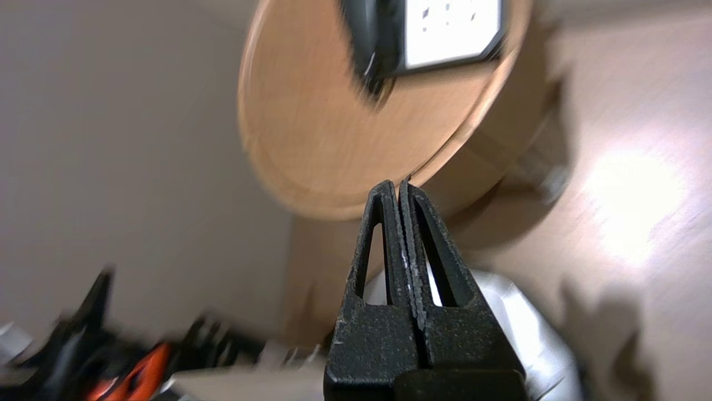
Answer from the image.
Operator: What's the distance to the surface at (403, 87) from the camera position? Reply in plain English.
Robot: Approximately 0.362 meters.
Operator: So how far away from us is the surface at (468, 63) in this picture? Reply in plain English.
Robot: About 0.298 meters.
Operator: Report the point-to-point distance between the surface at (403, 87) and the surface at (468, 63). Reply in plain English.
Robot: 0.079 meters or so.
